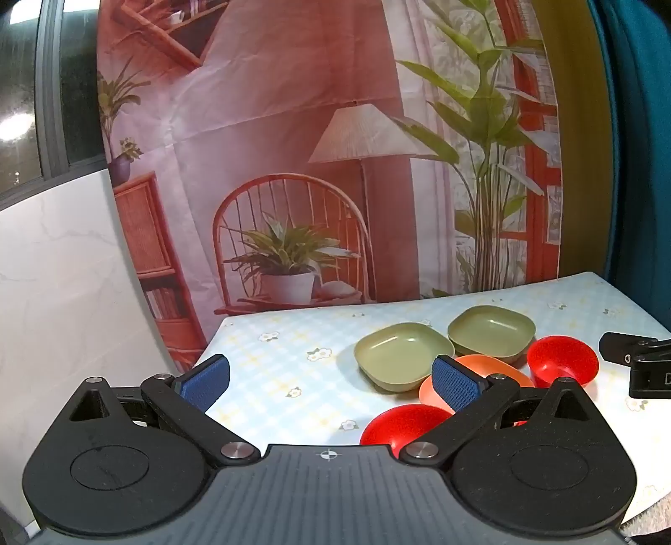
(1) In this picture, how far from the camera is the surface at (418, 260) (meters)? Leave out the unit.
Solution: 0.69
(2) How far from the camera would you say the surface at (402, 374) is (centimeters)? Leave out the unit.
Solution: 45
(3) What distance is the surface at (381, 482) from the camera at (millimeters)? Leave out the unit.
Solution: 51
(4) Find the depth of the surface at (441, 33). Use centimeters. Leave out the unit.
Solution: 46
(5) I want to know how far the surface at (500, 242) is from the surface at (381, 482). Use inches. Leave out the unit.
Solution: 28
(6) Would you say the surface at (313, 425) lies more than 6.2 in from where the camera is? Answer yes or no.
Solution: Yes
